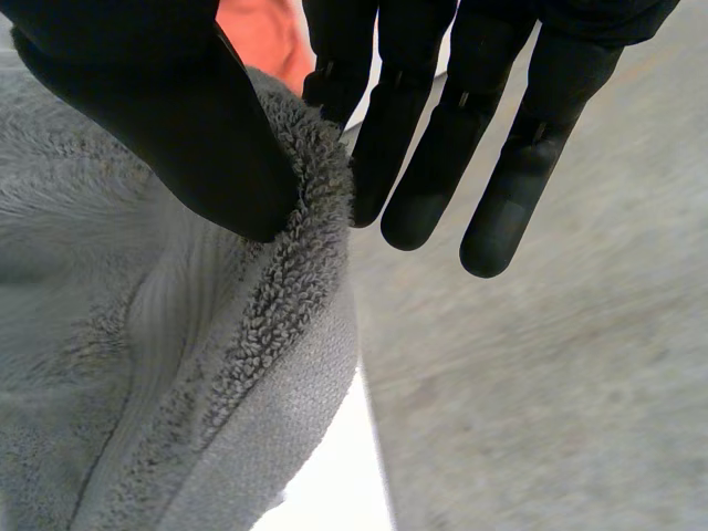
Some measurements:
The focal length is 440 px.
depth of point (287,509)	46.3 centimeters
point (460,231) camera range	76.2 centimeters
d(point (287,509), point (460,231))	50.8 centimeters
